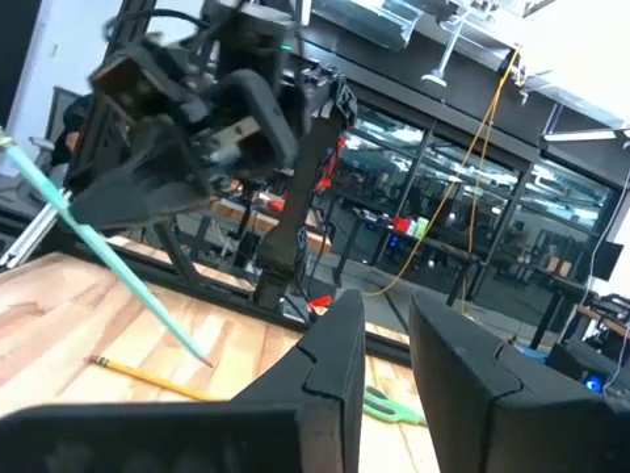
In this picture, how far from the camera is the surface at (116,37), in m?
0.7

Estimate, in the real 3D scene, the distance from the surface at (578,350) to the surface at (526,179). I need it in m.
2.0

Order the surface at (618,58) and the surface at (240,212) by distance to the camera: which is closest?
surface at (240,212)

I need the actual distance from the surface at (240,212) to the surface at (116,37), not the on-screen one. I need it in m.
1.0

